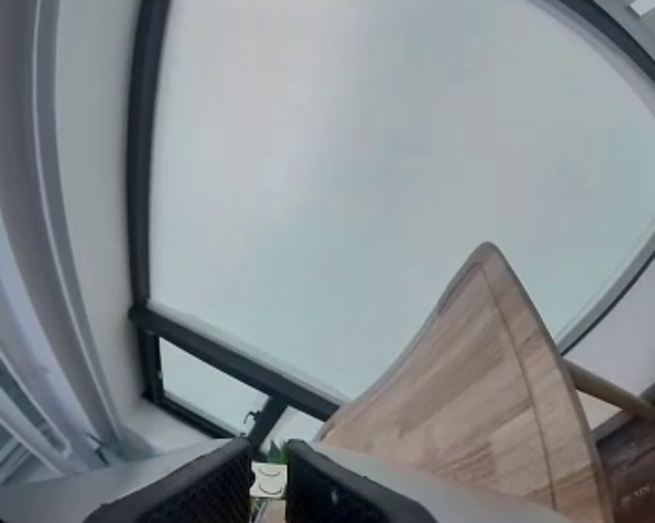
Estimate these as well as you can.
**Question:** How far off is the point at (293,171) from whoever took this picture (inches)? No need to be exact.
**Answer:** about 34 inches

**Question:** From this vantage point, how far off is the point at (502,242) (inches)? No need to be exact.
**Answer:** about 33 inches

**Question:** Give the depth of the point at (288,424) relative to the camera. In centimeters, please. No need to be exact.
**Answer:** about 147 centimeters

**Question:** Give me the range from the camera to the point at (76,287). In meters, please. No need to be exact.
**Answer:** about 0.84 meters

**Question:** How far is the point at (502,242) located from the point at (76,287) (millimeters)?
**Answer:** about 1509 millimeters

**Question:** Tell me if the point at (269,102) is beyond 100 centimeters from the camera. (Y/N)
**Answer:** N

